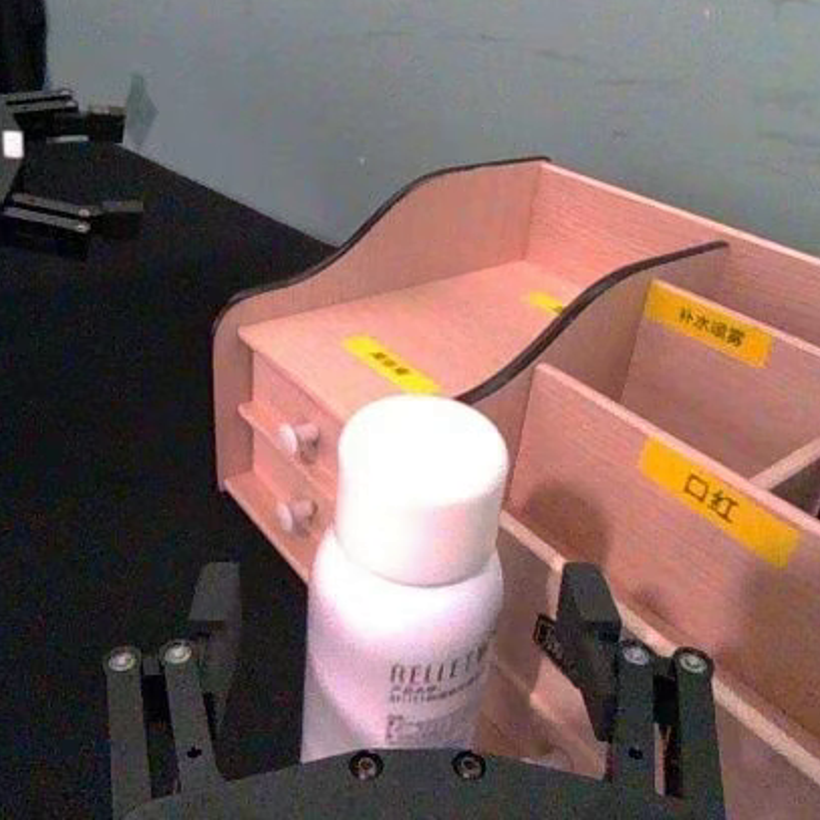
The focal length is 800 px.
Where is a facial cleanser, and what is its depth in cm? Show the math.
Location: (403, 601)
Edge pixels: (313, 574), (502, 583)
Apparent span = √((502 - 313)² + (583 - 574)²) = 189 px
True span ≈ 4.1 cm
Depth = focal length × true span / apparent span = 800 × 4.1 / 189 = 17.4 cm
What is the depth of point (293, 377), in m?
0.303
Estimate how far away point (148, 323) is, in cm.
51.1
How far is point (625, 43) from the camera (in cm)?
42.6
